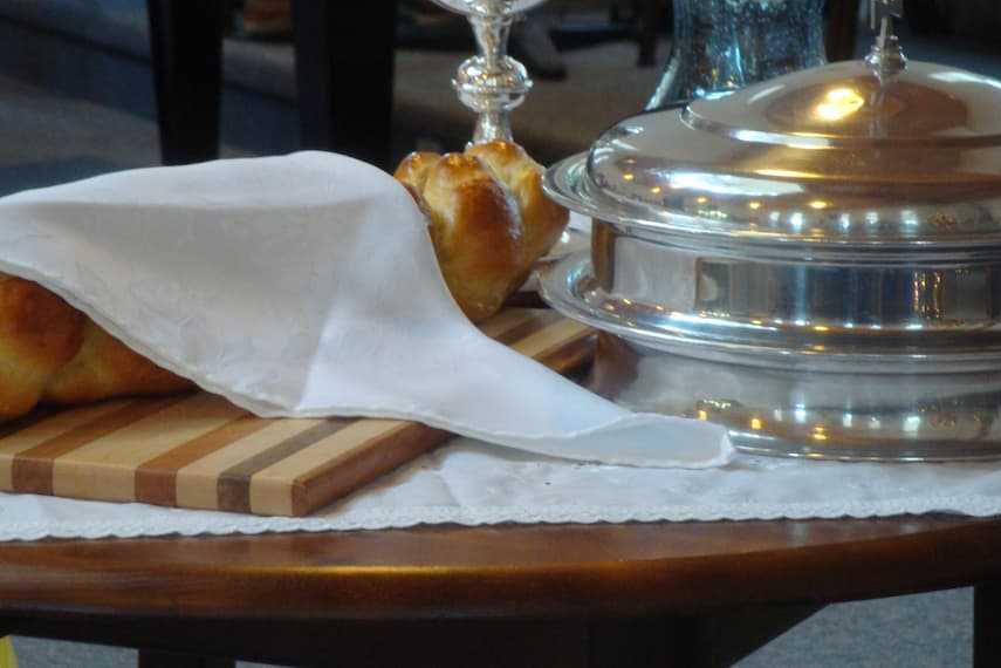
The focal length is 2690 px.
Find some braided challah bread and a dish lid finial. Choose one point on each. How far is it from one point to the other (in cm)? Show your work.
Braided challah bread: pixel (485, 219), depth ~ 152.9 cm
Dish lid finial: pixel (883, 22), depth ~ 140.3 cm
Offset in the image plane ~ 23.0 cm
Depth offset = 152.9 - 140.3 = 12.6 cm
Straight-line distance = sqrt(offset in the image plane**2 + depth offset**2) = sqrt(23.0**2 + 12.6**2) = 26.2 cm
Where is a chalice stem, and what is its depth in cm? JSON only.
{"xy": [492, 79], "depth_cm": 180.3}
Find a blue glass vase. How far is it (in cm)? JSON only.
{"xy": [741, 20], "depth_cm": 174.4}
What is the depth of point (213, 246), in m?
1.419
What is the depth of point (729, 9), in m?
1.747
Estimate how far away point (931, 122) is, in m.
1.341
